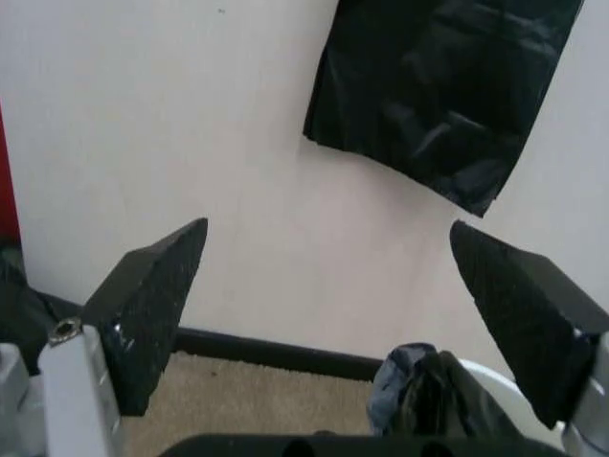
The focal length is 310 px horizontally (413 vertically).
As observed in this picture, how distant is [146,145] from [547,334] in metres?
0.500

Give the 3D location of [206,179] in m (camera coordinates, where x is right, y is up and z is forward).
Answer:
(-0.156, 0.058, 0.499)

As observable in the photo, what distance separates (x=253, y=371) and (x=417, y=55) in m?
0.540

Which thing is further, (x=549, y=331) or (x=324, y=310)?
(x=324, y=310)

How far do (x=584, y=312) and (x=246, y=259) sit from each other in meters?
0.522

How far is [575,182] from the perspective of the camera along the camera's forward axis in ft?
1.882

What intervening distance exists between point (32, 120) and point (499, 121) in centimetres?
65.1

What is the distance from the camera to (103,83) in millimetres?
424

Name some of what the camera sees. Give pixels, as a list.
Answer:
- bag [425, 396]

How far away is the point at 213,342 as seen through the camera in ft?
2.095

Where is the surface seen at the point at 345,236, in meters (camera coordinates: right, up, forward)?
(0.076, -0.011, 0.573)

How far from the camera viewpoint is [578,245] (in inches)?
25.09

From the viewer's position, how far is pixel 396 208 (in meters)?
0.560

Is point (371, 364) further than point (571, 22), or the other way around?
point (371, 364)

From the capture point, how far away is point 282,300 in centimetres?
61.9

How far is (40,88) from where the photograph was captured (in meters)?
0.417

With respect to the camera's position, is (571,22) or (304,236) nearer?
(571,22)

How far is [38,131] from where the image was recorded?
1.440 feet
